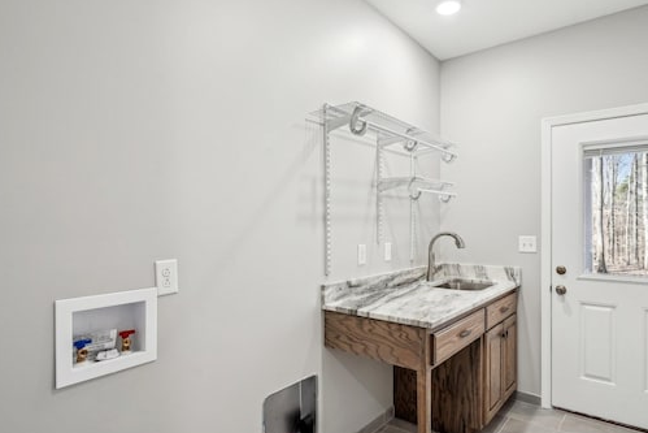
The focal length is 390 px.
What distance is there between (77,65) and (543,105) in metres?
2.70

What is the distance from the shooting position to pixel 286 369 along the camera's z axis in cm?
184

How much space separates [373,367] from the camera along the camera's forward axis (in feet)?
7.78

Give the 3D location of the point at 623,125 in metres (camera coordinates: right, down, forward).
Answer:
(1.87, -0.56, 2.35)

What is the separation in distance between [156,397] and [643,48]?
124 inches

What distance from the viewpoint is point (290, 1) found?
1.91 meters

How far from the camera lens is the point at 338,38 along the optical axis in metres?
2.18

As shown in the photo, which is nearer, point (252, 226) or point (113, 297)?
point (113, 297)

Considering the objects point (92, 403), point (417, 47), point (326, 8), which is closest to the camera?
point (92, 403)

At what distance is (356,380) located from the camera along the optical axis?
2.24m

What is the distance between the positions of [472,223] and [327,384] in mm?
1655

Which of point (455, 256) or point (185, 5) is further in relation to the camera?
point (455, 256)

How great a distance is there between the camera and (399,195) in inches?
103

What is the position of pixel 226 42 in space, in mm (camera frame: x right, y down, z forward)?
(-389, -700, 1637)

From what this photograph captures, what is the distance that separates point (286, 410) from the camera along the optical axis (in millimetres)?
1921

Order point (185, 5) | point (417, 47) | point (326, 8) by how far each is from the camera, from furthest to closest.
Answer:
1. point (417, 47)
2. point (326, 8)
3. point (185, 5)

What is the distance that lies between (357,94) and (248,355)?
1.53 m

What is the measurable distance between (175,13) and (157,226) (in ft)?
2.53

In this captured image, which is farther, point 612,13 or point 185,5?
point 612,13

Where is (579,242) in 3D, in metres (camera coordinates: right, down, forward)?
(1.69, 0.17, 2.48)

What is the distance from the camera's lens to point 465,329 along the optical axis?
192 cm

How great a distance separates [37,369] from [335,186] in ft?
4.73

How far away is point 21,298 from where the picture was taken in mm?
1108
